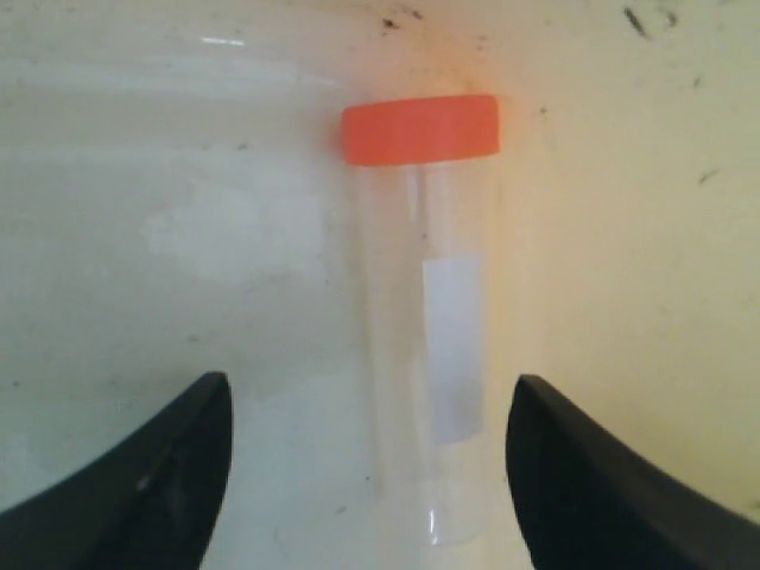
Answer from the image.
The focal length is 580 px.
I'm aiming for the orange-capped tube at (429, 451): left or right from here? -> Right!
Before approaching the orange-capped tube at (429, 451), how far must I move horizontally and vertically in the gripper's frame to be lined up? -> Move 0.014m to the right and 0.031m down.
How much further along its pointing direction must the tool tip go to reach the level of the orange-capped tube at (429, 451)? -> The orange-capped tube at (429, 451): 0.027m.
